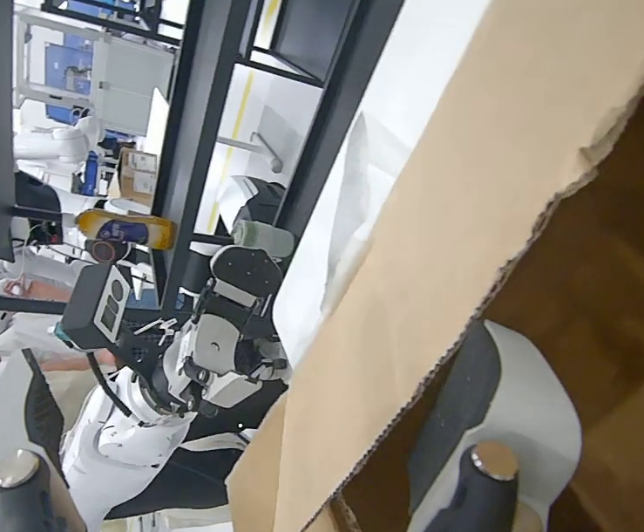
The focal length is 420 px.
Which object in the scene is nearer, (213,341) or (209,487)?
(213,341)

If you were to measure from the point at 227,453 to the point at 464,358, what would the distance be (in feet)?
3.173

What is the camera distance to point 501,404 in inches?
3.14

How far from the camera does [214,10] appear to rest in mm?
611

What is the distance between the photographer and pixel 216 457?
901 millimetres

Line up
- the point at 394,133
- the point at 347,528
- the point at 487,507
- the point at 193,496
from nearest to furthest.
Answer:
1. the point at 487,507
2. the point at 347,528
3. the point at 394,133
4. the point at 193,496

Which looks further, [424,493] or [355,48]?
[355,48]

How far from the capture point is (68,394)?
778 mm

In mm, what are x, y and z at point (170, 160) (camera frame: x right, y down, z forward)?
(-310, -214, 846)

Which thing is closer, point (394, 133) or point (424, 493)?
point (424, 493)

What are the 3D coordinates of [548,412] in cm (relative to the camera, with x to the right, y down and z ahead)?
(4.2, 2.7, 8.1)

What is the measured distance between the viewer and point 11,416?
0.261 ft

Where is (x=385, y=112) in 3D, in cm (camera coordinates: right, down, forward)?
(7.1, -17.2, 49.6)

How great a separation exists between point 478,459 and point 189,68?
0.857m

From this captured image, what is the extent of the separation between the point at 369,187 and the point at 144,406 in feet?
1.105

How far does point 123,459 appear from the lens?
1.342ft

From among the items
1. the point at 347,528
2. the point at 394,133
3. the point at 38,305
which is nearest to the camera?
the point at 347,528

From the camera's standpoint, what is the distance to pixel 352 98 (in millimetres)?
879

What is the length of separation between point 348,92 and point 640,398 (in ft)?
2.550

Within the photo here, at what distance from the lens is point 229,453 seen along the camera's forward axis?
93.7cm

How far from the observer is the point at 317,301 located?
0.541 meters

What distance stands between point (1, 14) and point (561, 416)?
2.744ft

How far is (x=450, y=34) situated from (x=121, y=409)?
0.474 m
